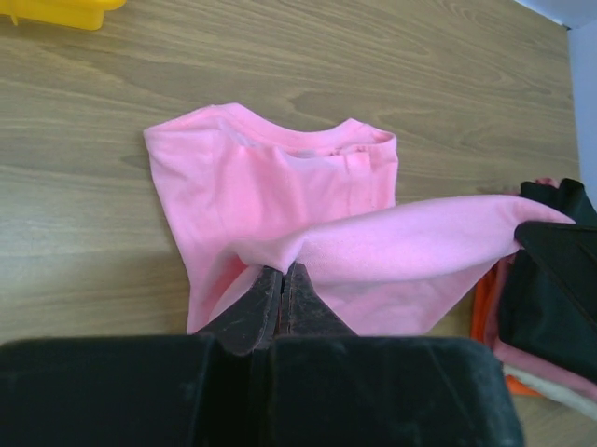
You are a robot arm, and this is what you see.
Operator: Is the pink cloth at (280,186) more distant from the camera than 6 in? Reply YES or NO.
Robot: YES
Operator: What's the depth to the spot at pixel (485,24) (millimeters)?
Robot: Roughly 507 mm
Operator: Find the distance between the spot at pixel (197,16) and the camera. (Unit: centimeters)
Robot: Roughly 30.1 cm
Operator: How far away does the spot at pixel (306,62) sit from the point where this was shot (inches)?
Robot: Roughly 13.8 in
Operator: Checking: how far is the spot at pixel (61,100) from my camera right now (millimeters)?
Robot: Roughly 248 mm
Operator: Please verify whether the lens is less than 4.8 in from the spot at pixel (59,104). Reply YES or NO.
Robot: NO
